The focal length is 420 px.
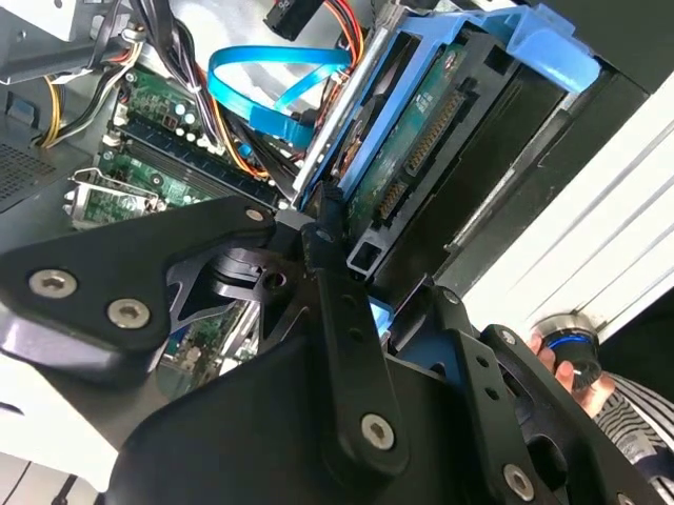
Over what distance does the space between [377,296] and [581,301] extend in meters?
0.39

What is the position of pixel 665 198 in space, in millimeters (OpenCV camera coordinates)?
(296, -47, 370)

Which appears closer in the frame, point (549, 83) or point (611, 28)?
point (549, 83)

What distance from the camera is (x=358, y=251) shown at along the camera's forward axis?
12.5 centimetres

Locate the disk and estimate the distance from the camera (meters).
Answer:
(416,138), 0.115 meters

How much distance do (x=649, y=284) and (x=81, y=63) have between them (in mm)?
520

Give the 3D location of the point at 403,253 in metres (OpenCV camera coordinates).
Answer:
(0.020, 0.001, 0.124)

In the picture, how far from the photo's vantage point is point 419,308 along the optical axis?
0.12 m

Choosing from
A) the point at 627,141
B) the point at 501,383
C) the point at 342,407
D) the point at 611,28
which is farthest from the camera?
the point at 627,141

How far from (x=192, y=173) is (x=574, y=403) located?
30.9cm

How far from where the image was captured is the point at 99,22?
9.56 inches

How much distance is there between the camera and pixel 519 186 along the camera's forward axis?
0.614 ft

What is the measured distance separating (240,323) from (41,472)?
1.35 metres

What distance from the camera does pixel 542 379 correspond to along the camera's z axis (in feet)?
0.34

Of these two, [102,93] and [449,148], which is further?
[102,93]

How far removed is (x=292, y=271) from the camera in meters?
0.11

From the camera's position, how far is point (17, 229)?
29.7 centimetres

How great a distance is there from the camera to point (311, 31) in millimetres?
313
